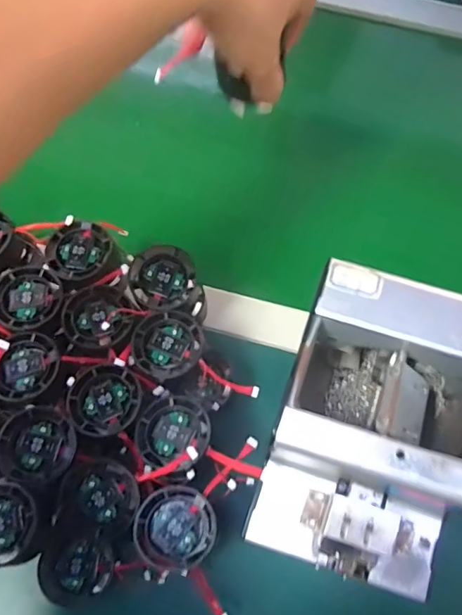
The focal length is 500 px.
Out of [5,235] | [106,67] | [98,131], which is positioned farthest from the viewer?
[98,131]

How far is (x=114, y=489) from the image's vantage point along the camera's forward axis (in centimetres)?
32.7

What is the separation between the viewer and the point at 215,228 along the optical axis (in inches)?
29.84

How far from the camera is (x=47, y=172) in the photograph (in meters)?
0.62

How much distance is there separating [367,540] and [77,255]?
11.74 inches

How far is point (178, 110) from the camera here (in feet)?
2.21

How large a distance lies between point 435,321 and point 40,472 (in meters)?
0.28

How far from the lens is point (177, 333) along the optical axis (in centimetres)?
37.5

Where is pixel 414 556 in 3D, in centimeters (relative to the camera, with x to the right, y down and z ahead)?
(11.7, 15.9, 29.6)

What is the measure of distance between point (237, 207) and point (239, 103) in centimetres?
34.7

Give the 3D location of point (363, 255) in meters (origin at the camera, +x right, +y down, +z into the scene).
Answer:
(0.197, -0.076, 0.737)

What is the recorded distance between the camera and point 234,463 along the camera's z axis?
33.7 cm

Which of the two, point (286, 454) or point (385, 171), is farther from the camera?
point (385, 171)

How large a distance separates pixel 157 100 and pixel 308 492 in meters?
0.53

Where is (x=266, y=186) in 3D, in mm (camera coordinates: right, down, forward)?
(54, -178, 755)

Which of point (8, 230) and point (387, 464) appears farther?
point (8, 230)

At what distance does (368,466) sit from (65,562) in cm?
23.1

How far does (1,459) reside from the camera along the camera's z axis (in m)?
0.34

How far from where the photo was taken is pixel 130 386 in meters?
0.35

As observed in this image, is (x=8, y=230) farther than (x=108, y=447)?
Yes

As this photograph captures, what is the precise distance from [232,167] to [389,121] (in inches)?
8.92

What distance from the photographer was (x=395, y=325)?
295 millimetres

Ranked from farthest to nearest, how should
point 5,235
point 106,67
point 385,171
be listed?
point 385,171, point 5,235, point 106,67
